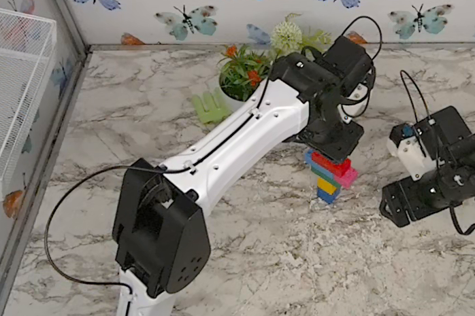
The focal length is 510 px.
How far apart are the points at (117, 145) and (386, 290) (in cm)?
60.1
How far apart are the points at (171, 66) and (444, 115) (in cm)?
71.4
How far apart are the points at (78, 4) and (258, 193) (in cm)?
61.0
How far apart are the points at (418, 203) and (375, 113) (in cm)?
35.7
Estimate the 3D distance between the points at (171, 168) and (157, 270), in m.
0.105
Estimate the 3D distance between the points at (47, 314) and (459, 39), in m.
1.046
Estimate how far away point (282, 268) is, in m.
0.897
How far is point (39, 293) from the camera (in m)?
0.871
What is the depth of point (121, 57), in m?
1.230
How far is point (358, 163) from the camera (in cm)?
103.3
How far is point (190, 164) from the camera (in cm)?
52.6
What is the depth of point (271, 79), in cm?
61.0
